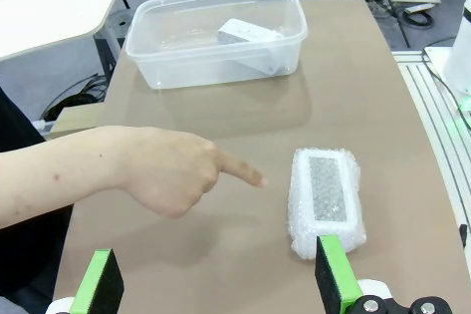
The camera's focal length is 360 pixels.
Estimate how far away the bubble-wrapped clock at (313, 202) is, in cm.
46.8
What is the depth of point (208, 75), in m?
0.665
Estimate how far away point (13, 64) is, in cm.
256.7
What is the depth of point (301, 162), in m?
0.487
